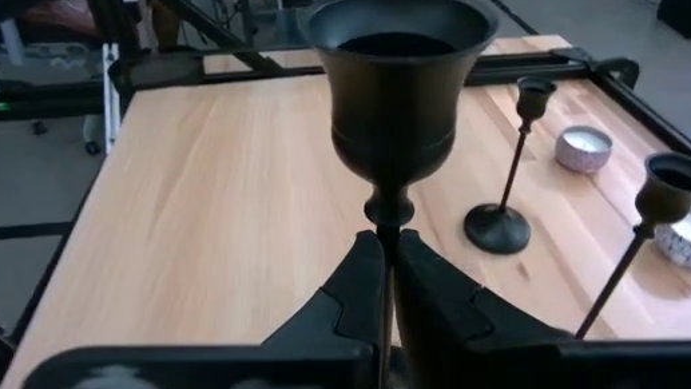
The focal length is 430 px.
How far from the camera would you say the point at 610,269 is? 418 millimetres.
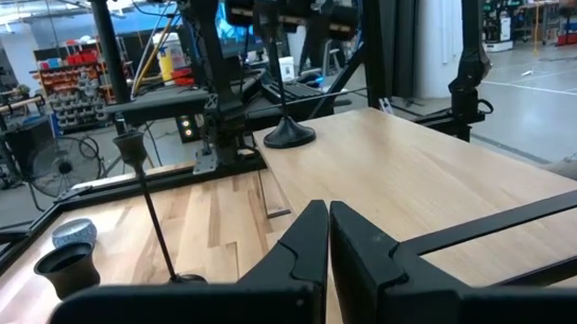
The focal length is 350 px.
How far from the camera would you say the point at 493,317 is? 37 millimetres.
